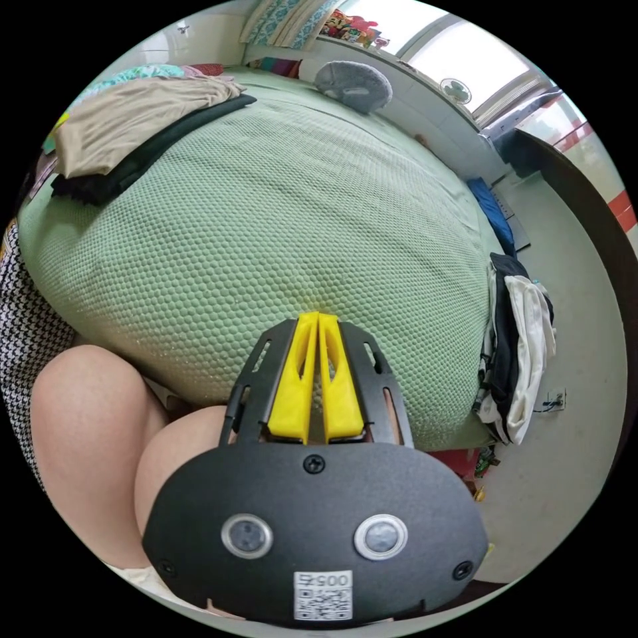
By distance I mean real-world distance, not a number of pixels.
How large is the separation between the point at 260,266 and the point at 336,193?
0.157 meters

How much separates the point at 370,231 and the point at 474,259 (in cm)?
29.9

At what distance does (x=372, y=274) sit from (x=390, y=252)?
0.051 meters

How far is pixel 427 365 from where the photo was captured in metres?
0.181

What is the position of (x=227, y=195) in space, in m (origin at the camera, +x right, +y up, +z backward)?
(-0.098, 0.131, -0.153)

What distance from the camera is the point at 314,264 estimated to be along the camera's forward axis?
165 mm

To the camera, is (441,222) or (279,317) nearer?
(279,317)

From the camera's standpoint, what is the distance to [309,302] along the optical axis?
16.0 centimetres

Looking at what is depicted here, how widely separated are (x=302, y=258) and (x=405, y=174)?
1.270ft

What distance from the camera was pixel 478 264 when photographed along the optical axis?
318mm

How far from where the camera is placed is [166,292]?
114 millimetres

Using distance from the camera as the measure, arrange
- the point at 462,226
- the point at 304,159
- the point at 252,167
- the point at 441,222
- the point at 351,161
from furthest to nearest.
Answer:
1. the point at 462,226
2. the point at 441,222
3. the point at 351,161
4. the point at 304,159
5. the point at 252,167

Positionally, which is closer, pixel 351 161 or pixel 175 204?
pixel 175 204

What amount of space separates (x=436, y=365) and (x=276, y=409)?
0.633 feet

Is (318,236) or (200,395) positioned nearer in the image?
(200,395)

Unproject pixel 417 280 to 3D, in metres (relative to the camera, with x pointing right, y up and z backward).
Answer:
(0.123, 0.053, -0.214)

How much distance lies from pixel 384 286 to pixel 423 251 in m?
0.111

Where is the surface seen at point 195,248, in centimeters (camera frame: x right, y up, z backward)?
(-10.5, 6.1, -12.6)

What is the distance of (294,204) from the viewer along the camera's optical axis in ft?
0.605

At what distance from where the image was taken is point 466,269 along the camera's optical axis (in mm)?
280

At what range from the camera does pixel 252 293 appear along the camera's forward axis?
141 mm

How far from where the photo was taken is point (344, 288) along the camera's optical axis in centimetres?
17.3

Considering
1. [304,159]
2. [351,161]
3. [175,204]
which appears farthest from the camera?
[351,161]
